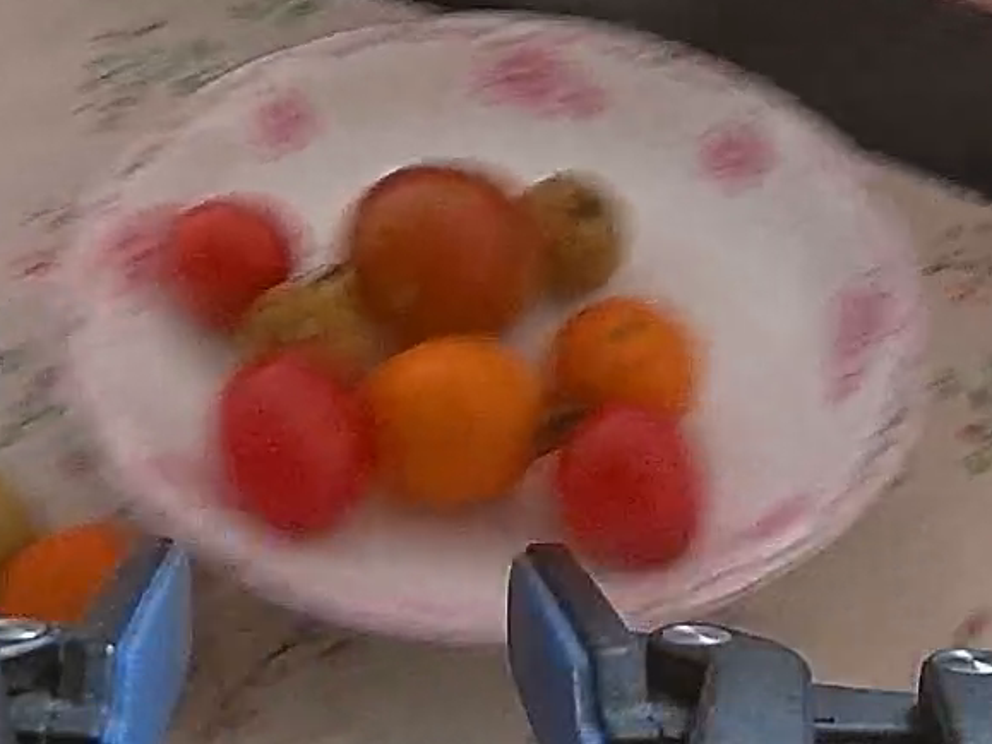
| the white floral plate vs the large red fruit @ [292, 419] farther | the white floral plate |
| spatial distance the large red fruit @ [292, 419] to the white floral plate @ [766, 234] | 12.6 cm |
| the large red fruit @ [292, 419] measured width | 2.9 cm |
